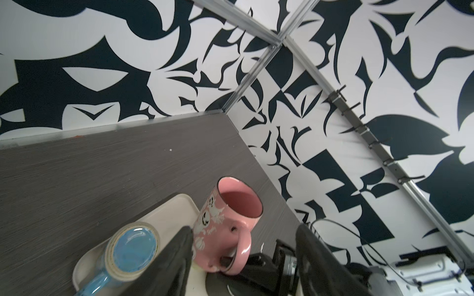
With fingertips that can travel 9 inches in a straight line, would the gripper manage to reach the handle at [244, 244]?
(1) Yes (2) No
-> 1
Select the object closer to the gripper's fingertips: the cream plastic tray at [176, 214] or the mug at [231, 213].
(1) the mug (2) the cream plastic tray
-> 1
